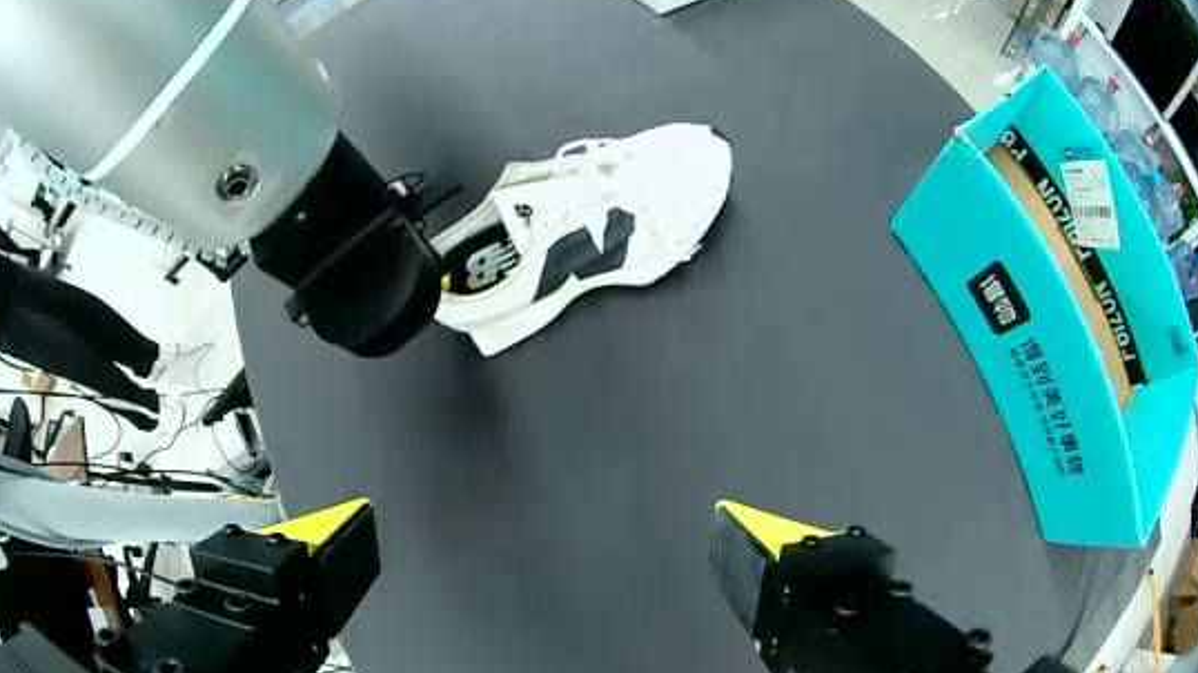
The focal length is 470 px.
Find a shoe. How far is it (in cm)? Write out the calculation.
Position in the image: (613, 212)
Edge pixels: (550, 161), (608, 287)
Size in the image = sqrt((608 - 550)^2 + (287 - 161)^2) = 139 px
True size: about 11.4 cm
Depth = focal length * true size / size in the image = 470 * 11.4 / 139 = 38.5 cm
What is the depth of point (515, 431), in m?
0.394
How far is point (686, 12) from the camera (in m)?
0.492
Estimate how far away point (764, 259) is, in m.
0.386
